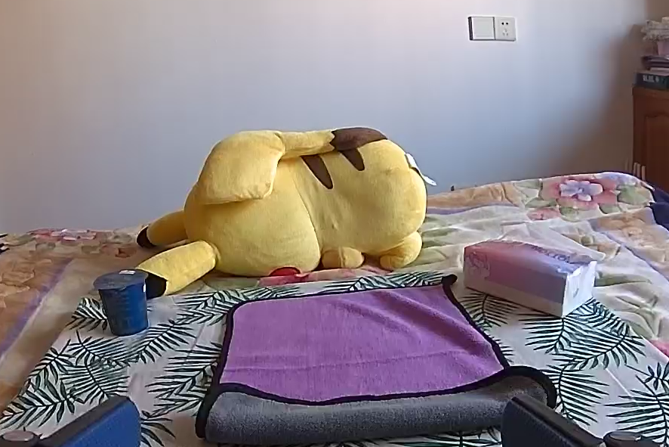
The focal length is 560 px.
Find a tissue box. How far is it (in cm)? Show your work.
Position in the image: (530, 272)
Edges: (522, 306), (534, 245)
Size in the image = √((534 - 522)² + (306 - 245)²) = 62 px
Real size ≈ 7.7 cm
Depth = focal length × real size / size in the image = 560 × 7.7 / 62 = 69.5 cm
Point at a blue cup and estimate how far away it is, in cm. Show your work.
Position in the image: (123, 303)
Edges: (120, 271), (123, 336)
Size in the image = √((123 - 120)² + (336 - 271)²) = 65 px
Real size ≈ 7.9 cm
Depth = focal length × real size / size in the image = 560 × 7.9 / 65 = 68.1 cm
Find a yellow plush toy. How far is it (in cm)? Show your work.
Position in the image: (296, 209)
Edges: (273, 131), (288, 269)
Size in the image = √((288 - 273)² + (269 - 131)²) = 139 px
Real size ≈ 22.0 cm
Depth = focal length × real size / size in the image = 560 × 22.0 / 139 = 88.6 cm
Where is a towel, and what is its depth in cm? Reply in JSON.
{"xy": [357, 344], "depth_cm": 60.0}
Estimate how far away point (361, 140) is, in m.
0.90
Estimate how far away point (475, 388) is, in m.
0.49
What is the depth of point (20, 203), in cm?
186.9
